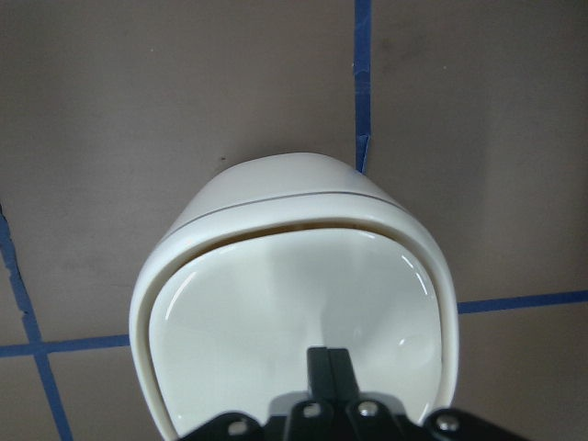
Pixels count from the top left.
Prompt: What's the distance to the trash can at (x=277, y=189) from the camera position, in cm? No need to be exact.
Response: Its depth is about 17 centimeters.

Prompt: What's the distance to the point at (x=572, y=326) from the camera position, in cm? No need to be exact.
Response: Its depth is about 33 centimeters.

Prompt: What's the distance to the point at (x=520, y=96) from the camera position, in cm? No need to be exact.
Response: Its depth is about 27 centimeters.

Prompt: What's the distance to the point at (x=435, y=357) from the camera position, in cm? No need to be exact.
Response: Its depth is about 17 centimeters.

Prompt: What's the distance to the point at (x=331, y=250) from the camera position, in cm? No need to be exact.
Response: Its depth is about 15 centimeters.

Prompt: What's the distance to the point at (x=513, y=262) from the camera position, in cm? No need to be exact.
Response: Its depth is about 31 centimeters.

